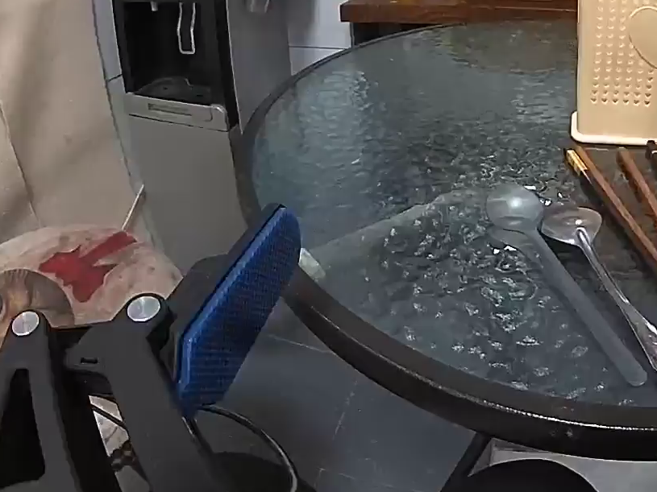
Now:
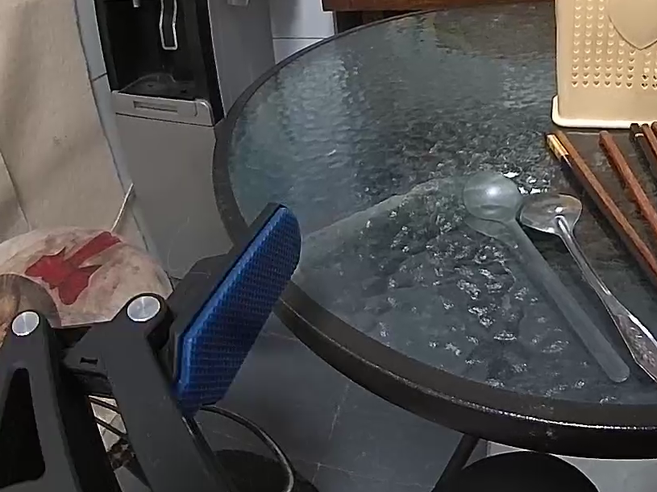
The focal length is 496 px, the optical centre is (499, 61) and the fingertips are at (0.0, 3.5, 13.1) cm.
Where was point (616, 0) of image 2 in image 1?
[636, 20]
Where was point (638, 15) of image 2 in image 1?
out of view
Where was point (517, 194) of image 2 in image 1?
[538, 206]
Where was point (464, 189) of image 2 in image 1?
[488, 200]
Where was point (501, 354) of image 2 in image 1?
[524, 359]
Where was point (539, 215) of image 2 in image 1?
[560, 227]
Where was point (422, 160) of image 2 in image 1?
[444, 171]
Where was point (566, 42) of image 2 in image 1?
[587, 60]
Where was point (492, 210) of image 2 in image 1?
[515, 221]
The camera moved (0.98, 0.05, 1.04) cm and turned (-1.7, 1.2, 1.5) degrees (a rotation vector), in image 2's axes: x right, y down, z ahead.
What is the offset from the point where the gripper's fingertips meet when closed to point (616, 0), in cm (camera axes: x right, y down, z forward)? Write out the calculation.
Match in image 1: (636, 20)
Lens distortion: small
With the camera's turn undone = (636, 20) rotated by (1.7, -1.2, -1.5) degrees = (624, 2)
Parallax in x = 624 − 616 = 8 px, too small to triangulate
Depth by eye ≈ 36.5 cm
Right of the camera ≈ 8.9 cm
Down from the camera ≈ -4.6 cm
Offset = (right, down, depth) − fingertips = (8.9, -4.6, 36.5) − (0.0, 3.5, 13.1) = (8.9, -8.1, 23.4) cm
Would the fingertips close on that exact spot? no
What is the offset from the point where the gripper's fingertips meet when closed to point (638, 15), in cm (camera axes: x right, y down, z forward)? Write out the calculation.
Match in image 1: out of view, so can't triangulate
Depth by eye ≈ 36.8 cm
Right of the camera ≈ 10.6 cm
Down from the camera ≈ -3.5 cm
Offset = (right, down, depth) − fingertips = (10.6, -3.5, 36.8) − (0.0, 3.5, 13.1) = (10.6, -7.0, 23.7) cm
Would the fingertips close on that exact spot? no
